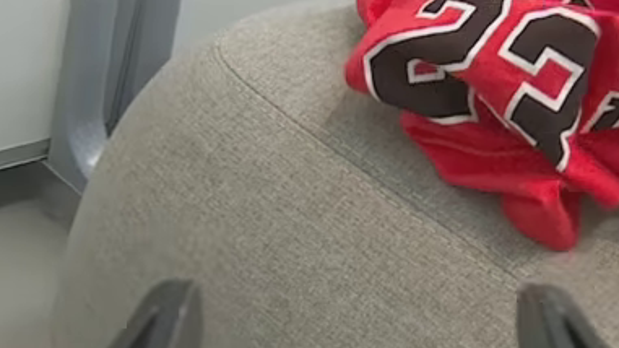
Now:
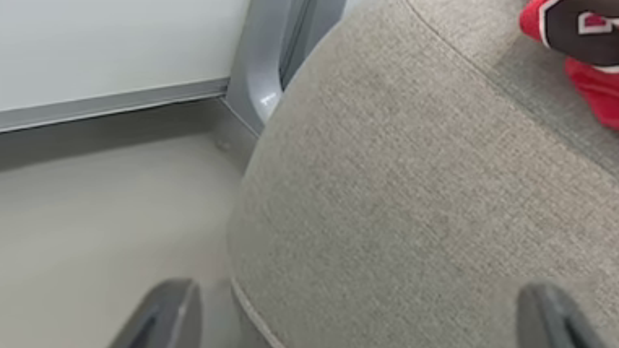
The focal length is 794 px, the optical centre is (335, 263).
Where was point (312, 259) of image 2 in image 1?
out of view
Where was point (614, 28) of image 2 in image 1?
[446, 75]
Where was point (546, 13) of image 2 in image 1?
[371, 63]
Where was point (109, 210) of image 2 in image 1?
out of view
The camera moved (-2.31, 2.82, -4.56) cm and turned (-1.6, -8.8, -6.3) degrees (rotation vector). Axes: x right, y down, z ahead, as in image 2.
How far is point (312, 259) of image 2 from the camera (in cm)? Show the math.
In image 1: out of view, so can't triangulate
Estimated depth ≈ 44.3 cm
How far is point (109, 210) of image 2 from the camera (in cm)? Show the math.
In image 1: out of view, so can't triangulate
Estimated depth ≈ 68.2 cm
